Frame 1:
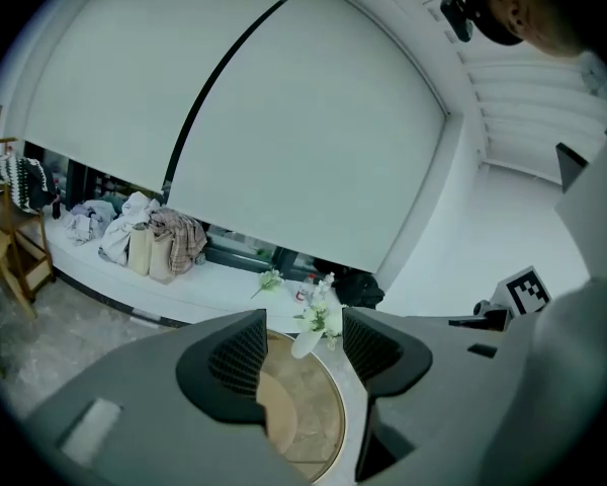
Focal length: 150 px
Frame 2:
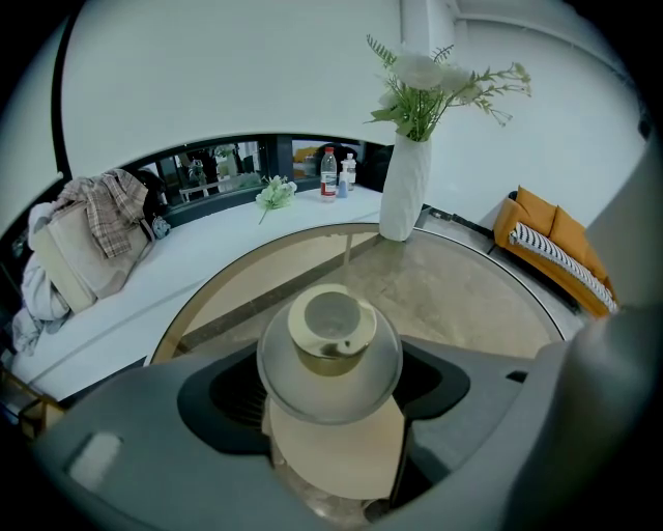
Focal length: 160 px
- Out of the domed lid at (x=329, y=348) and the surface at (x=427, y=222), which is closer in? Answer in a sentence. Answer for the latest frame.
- The domed lid at (x=329, y=348) is in front.
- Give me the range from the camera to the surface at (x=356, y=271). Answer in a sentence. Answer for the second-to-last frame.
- It's about 1536 mm away.
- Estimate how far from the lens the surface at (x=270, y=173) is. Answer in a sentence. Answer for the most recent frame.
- The surface at (x=270, y=173) sits about 669 mm away.
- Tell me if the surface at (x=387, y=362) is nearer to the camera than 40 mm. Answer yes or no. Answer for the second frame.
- No.
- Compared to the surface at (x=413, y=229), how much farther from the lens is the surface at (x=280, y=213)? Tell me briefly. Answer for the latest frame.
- Estimated 233 mm.
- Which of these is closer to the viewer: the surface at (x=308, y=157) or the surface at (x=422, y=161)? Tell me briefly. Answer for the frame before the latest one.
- The surface at (x=308, y=157), I think.
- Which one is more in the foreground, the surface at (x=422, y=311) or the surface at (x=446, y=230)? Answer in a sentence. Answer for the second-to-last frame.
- The nearer one is the surface at (x=446, y=230).
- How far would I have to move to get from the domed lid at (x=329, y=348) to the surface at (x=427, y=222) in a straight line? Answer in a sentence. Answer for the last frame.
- My estimate is 2026 mm.
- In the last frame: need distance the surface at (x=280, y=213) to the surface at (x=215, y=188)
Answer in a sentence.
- My estimate is 366 mm.
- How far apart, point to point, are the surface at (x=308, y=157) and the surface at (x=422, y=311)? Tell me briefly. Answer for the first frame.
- Estimated: 2505 mm.
